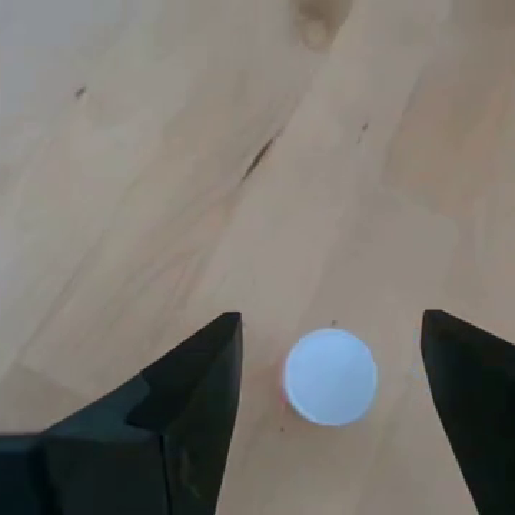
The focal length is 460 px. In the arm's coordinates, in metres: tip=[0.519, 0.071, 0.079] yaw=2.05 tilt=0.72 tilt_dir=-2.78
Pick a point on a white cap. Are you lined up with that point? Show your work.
White cap: at (331, 375)
Where the gripper would land if lowered straight down: (330, 349)
Error right in the picture ≈ 0.000 m
Error up in the picture ≈ -0.007 m
Picture right, in the arm's axes = (cos(yaw), sin(yaw)) = (cos(2.05), sin(2.05)) = (-0.461, 0.887)
Picture up, in the arm's axes = (-sin(yaw), cos(yaw)) = (-0.887, -0.461)
Move = error right × picture right + error up × picture up = 0.000 × (-0.461, 0.887) + (-0.007) × (-0.887, -0.461) = (0.006, 0.003) m
Target = tip + move = (0.519, 0.071) + (0.006, 0.003) = (0.525, 0.074) m
Length of the move = √(0.006² + 0.003²) = 0.007 m
Lined up (within 0.02 m)? 0.007 < 0.02, so yes
